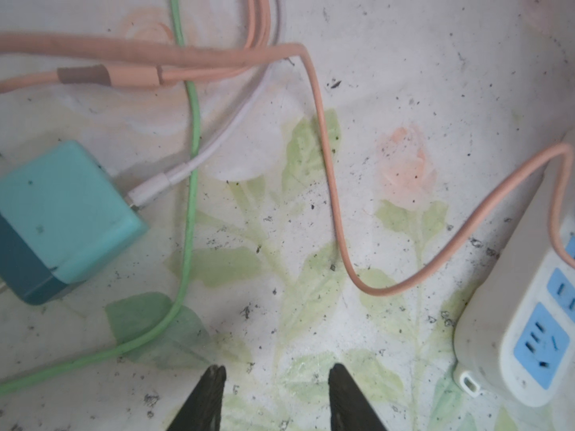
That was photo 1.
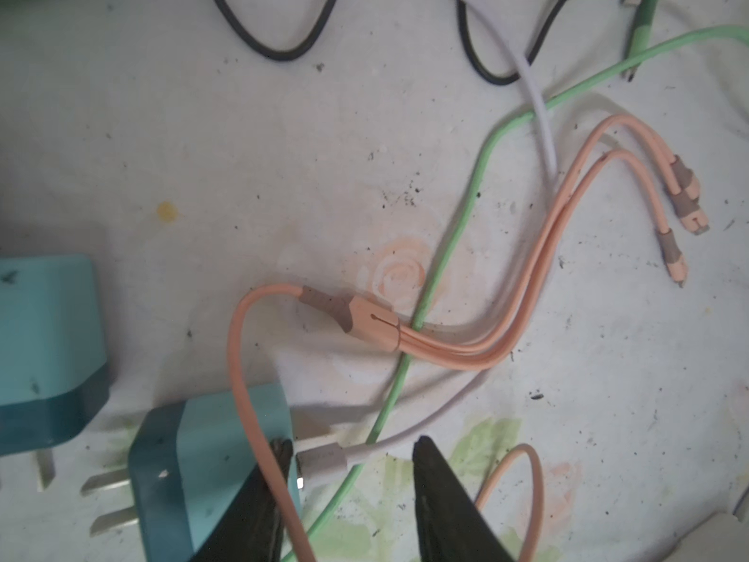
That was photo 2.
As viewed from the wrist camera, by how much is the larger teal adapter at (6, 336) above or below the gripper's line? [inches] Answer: Up 1.7 in
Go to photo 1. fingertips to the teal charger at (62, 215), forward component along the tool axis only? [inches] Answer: Around 1.0 in
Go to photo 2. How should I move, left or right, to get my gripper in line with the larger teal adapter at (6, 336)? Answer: Left
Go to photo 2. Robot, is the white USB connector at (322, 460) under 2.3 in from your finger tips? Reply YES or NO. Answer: YES
